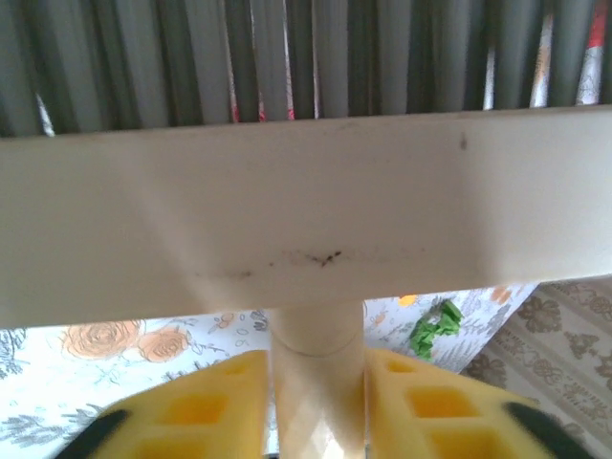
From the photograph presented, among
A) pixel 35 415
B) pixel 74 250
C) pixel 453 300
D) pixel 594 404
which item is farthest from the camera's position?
pixel 594 404

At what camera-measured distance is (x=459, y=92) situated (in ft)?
0.207

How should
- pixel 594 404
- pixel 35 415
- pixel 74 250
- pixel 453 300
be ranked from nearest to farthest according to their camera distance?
pixel 74 250
pixel 35 415
pixel 453 300
pixel 594 404

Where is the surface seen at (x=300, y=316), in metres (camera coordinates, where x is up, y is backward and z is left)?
(-0.016, -0.067, 0.002)

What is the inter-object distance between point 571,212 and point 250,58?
0.197ft

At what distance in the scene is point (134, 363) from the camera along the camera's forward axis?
0.228 metres

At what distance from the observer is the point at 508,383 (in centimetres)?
64.3

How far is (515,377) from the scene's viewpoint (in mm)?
640

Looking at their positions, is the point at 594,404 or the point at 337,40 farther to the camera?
the point at 594,404

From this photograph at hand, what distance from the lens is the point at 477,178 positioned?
6.0cm

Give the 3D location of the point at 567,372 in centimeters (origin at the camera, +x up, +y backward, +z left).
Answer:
(-23.3, -60.3, -42.3)

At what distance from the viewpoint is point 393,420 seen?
61 millimetres

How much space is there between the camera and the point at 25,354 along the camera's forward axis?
0.611ft

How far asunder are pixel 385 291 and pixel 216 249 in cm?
2.9

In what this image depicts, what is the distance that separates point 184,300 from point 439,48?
0.196 feet

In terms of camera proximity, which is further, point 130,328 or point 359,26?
point 130,328

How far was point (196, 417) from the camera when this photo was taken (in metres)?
0.069

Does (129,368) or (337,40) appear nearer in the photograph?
(337,40)

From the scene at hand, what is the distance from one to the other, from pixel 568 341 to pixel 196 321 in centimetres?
64.8

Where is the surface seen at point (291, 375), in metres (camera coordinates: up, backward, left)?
(-0.029, -0.074, 0.004)

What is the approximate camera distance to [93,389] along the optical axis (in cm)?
22.2

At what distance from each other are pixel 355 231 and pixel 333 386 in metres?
0.033
